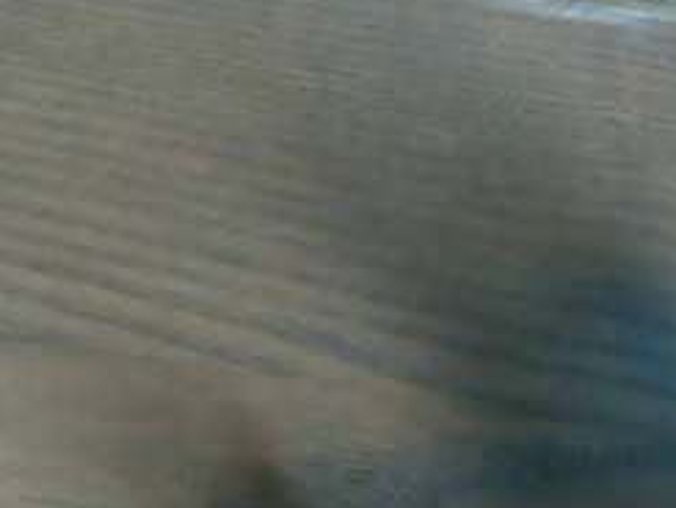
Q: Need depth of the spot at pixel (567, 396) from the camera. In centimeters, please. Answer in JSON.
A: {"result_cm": 18.3}
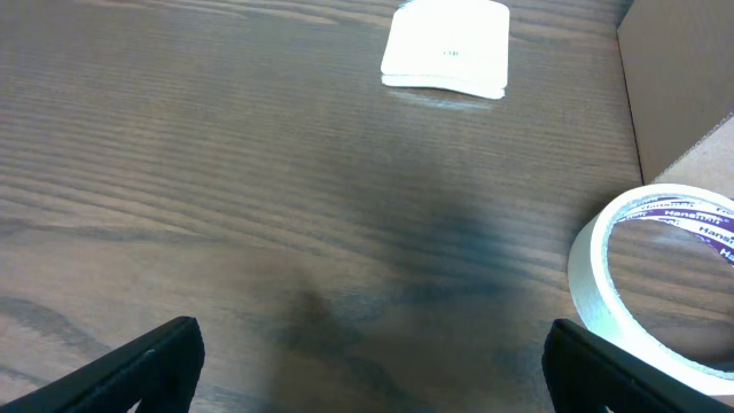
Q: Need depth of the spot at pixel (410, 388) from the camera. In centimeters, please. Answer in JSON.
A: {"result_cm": 16.1}
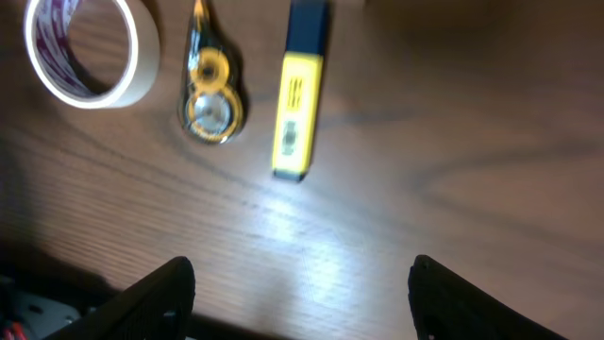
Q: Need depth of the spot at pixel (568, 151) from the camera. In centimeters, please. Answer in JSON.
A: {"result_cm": 18.7}
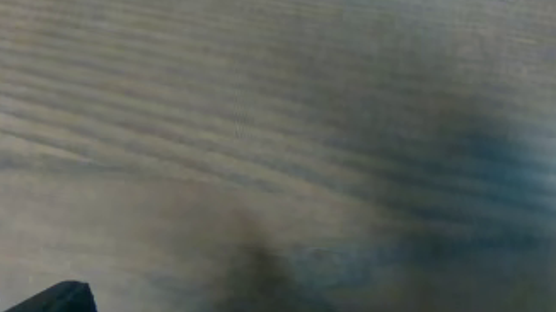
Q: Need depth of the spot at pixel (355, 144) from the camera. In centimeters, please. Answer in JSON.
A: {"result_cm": 19.6}
